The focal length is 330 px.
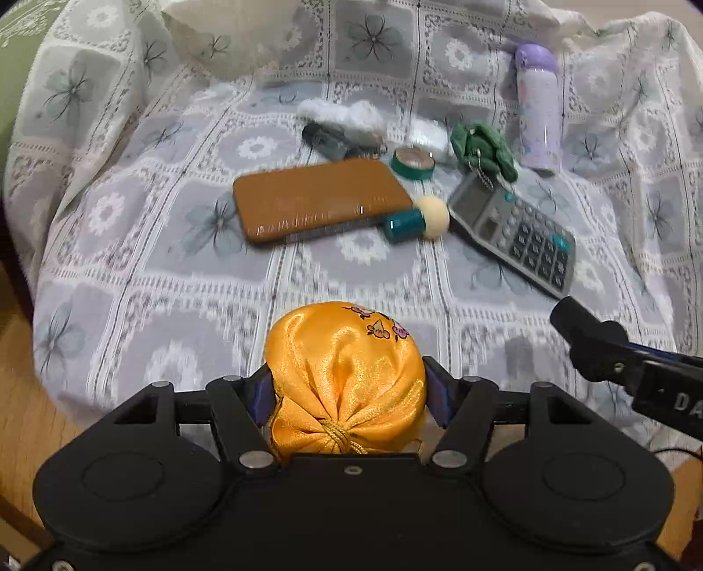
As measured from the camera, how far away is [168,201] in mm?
251

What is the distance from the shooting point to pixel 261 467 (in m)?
0.06

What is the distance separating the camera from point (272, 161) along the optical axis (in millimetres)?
311

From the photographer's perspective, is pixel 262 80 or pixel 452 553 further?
pixel 262 80

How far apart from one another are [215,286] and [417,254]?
0.16 metres

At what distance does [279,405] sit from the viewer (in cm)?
10.9

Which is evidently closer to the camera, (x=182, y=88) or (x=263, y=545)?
(x=263, y=545)

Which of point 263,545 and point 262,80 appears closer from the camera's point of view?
point 263,545

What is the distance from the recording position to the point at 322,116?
1.071ft

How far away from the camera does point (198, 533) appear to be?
3.7 centimetres

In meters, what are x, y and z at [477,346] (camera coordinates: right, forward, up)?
(0.085, 0.211, -0.042)

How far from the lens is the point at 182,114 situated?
339 mm

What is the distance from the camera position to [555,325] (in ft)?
0.55

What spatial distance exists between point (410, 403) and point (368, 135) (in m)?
0.29

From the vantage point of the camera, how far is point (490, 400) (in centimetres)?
8.2

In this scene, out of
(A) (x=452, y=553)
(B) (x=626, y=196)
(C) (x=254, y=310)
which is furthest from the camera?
(B) (x=626, y=196)

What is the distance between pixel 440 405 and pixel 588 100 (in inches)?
19.83

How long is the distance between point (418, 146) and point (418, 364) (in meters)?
0.29

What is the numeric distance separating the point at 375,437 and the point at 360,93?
44.7cm

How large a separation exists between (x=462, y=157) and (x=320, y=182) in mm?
167

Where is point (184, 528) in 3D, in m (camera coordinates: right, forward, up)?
(-0.027, 0.036, -0.039)

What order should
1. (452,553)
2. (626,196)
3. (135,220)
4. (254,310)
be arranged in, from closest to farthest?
(452,553) < (254,310) < (135,220) < (626,196)

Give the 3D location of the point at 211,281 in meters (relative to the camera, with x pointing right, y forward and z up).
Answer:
(-0.099, 0.214, 0.003)
